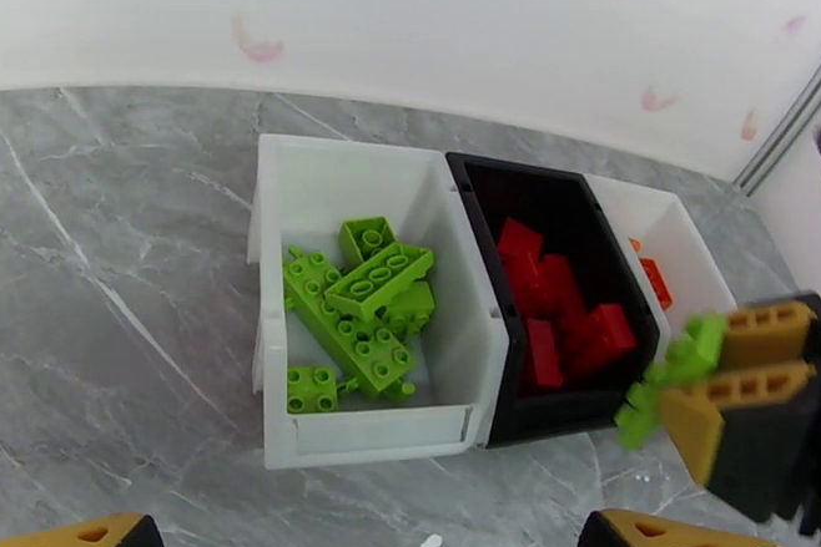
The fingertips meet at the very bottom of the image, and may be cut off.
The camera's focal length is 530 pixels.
* **the red lego @ <602, 339> left or right of hand:** Right.
* **fingertip distance (the lime green lego @ <387, 274>):** 22.8 cm.
* **approach-axis distance from the gripper tips to the red lego @ <602, 339>:** 19.7 cm.
